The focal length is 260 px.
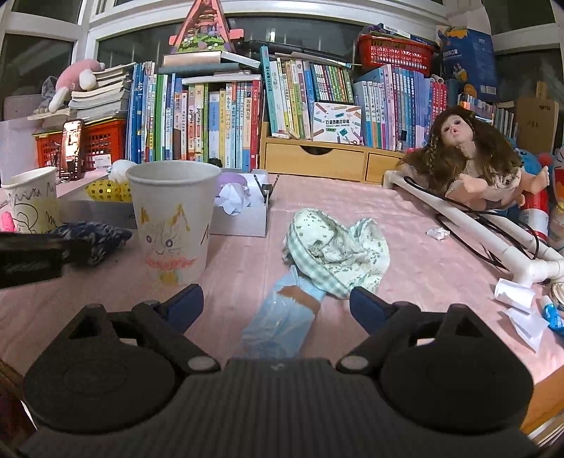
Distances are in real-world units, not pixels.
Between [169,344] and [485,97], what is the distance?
0.821m

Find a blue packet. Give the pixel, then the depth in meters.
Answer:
(282,320), 0.165 meters

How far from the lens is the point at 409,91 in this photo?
22.46 inches

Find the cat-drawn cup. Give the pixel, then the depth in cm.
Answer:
(172,225), 17.9 cm

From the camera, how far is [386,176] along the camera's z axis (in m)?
0.586

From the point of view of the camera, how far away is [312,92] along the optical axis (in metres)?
0.618

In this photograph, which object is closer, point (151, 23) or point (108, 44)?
point (151, 23)

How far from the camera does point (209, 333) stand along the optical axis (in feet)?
0.520

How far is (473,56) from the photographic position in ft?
1.456

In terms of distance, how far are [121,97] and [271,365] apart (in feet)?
2.328

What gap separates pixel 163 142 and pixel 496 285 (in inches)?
28.92

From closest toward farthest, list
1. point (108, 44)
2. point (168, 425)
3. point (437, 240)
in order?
1. point (168, 425)
2. point (437, 240)
3. point (108, 44)

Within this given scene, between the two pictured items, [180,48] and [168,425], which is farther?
[180,48]

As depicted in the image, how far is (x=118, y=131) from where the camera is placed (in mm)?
560

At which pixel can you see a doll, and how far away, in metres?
[472,158], 0.348 metres

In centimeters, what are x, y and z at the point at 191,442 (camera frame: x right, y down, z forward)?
(-1.5, 3.8, 3.2)

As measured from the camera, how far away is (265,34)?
69.6 centimetres

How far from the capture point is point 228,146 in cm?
64.9

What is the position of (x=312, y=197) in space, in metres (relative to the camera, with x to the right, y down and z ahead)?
(0.058, -0.046, 0.454)

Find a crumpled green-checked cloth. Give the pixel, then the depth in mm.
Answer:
(335,246), 194 mm

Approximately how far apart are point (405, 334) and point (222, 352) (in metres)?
0.114
